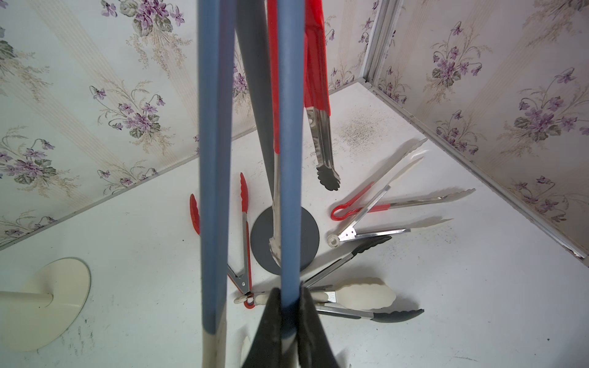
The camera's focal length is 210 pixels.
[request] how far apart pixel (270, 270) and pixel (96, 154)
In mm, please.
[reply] Approximately 431 mm.
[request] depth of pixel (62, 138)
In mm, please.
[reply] Approximately 390 mm.
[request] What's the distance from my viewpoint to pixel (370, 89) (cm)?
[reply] Approximately 68 cm.
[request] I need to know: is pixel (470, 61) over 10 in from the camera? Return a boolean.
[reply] True
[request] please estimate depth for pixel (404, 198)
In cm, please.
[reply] Approximately 45 cm.
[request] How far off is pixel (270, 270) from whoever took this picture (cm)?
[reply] Approximately 39 cm.
